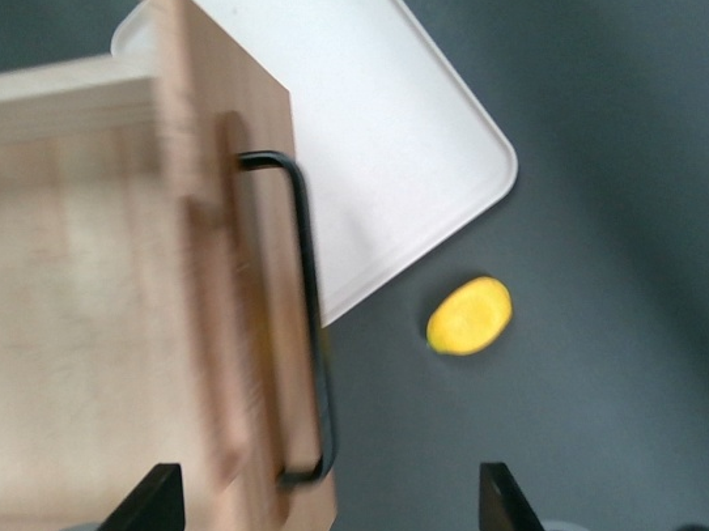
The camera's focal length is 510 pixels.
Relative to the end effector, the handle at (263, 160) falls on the left.
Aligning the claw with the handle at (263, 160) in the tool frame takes 3.0cm left and 10.4cm up.
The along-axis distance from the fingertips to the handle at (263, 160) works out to 7.1cm.
